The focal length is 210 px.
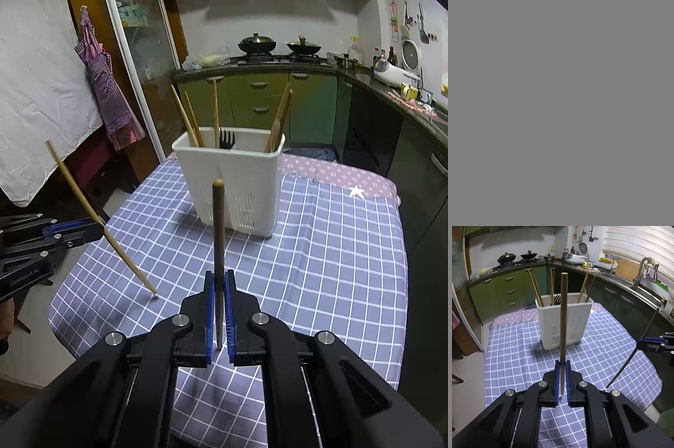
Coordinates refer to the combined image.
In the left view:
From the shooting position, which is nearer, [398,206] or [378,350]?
[378,350]

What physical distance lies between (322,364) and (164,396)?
0.05 metres

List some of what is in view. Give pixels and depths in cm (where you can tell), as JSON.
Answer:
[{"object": "holder", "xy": [235, 183], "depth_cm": 27.5}, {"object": "apron", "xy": [104, 82], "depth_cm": 85.6}, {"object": "dark chopstick", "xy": [219, 242]}, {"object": "black fork", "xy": [227, 138], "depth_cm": 29.0}]

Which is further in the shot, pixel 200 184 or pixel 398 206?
pixel 398 206

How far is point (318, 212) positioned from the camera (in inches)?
14.30

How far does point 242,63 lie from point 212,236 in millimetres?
1605

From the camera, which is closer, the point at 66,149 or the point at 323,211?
the point at 323,211

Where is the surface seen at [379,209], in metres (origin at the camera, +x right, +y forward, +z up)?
(0.316, 0.344, 0.032)

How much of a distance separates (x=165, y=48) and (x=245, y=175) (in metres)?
1.69

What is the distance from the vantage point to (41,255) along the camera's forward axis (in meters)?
0.11

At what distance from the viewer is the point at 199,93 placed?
147.1 cm

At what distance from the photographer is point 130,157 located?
4.587 feet

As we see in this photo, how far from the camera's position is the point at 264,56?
4.367 feet

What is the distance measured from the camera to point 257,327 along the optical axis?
0.08 meters

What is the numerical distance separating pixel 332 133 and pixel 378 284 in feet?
5.73

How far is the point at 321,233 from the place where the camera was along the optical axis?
1.093ft

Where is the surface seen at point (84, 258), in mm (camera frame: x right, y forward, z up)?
(-291, 369, -71)

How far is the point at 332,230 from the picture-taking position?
333 millimetres
